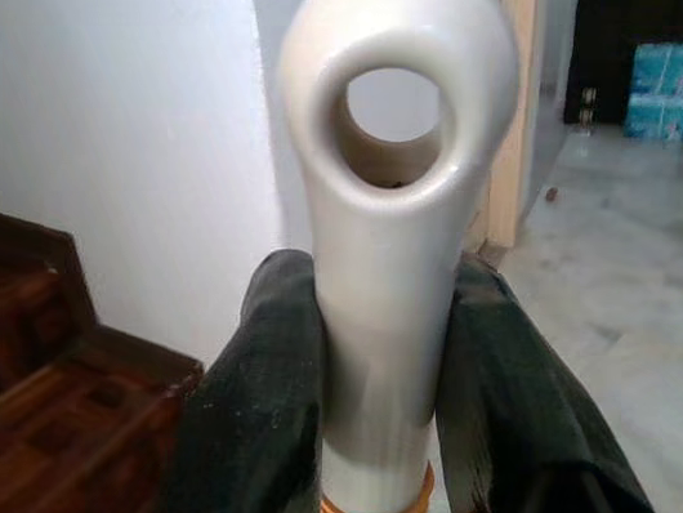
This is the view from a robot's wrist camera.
The spot at pixel 81,419 lies at roughly 76.0 centimeters from the camera.
Of the spot at pixel 50,357 and the spot at pixel 397,257, the one in front from the camera's view is the spot at pixel 397,257.
Of the spot at pixel 481,329 and the spot at pixel 173,70, nearest the camera position is the spot at pixel 481,329.
The spot at pixel 456,235 is at a depth of 6.6 centimeters.
The distance between the lens and the spot at pixel 22,181 is 75.4 centimeters.
The spot at pixel 50,357 lies at a distance from the spot at pixel 173,70 of about 57.1 centimeters.
The distance separating the spot at pixel 456,235 and the spot at pixel 481,329 is roughly 1.4 centimeters.
